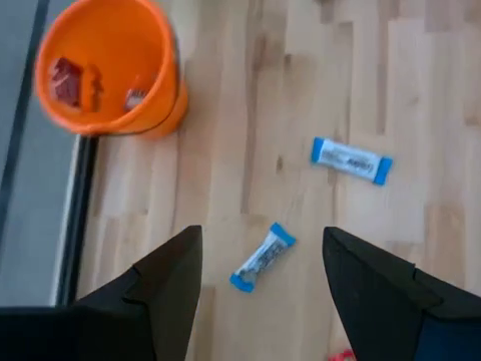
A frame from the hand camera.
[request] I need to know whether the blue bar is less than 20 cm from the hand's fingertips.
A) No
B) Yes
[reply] A) No
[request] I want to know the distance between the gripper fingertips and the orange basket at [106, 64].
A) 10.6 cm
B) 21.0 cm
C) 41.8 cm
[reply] C) 41.8 cm
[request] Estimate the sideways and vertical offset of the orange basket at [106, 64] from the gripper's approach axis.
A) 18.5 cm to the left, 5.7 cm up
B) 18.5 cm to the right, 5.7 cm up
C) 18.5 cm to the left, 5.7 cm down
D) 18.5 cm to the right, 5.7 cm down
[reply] A) 18.5 cm to the left, 5.7 cm up
